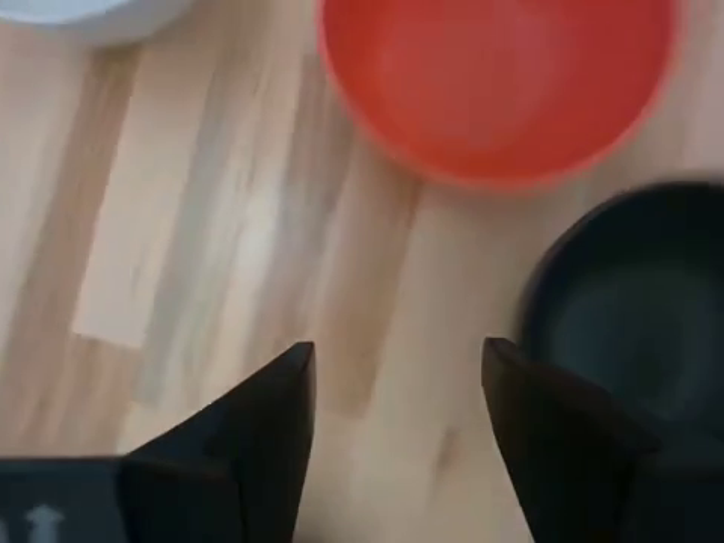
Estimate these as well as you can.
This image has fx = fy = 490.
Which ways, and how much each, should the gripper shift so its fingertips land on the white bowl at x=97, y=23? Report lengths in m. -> Left: 0.126m, up: 0.088m, forward: 0.148m
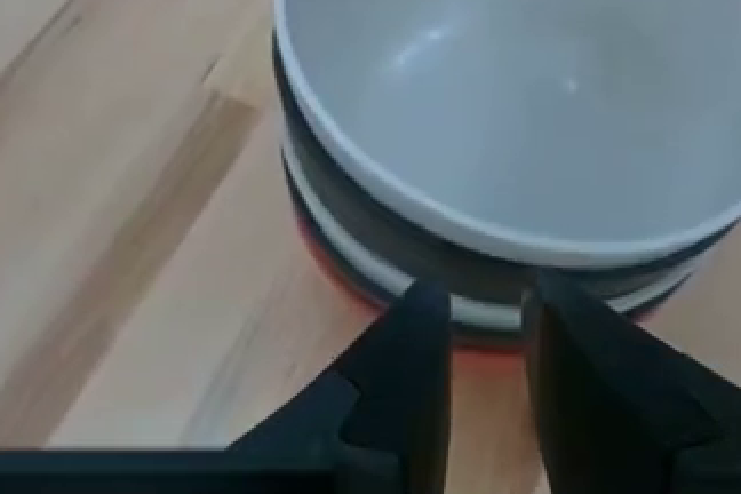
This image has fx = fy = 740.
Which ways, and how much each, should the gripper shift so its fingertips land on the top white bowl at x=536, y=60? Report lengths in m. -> Right: 0.032m, up: 0.005m, forward: 0.158m
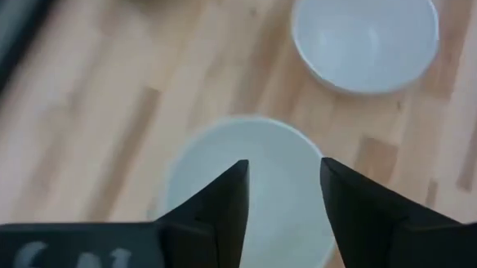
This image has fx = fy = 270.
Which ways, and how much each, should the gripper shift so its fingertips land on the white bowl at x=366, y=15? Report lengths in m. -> Right: 0.127m, up: 0.071m, forward: 0.270m
